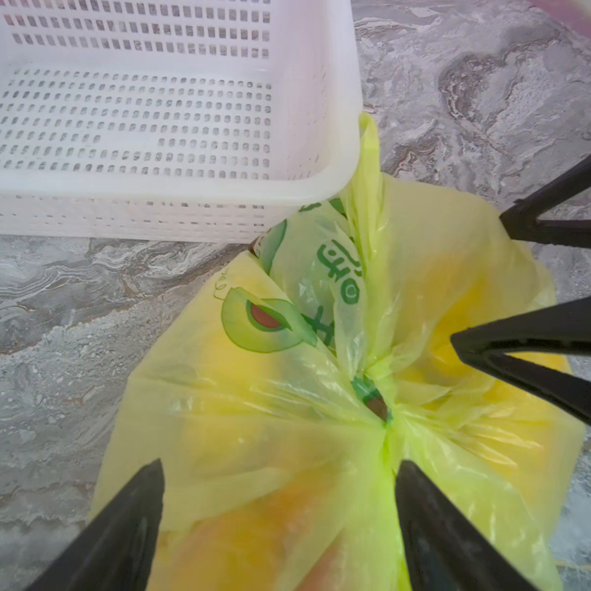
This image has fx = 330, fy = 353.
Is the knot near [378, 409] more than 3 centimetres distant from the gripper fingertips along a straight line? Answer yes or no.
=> yes
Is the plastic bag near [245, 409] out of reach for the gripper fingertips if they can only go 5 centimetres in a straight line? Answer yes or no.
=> no
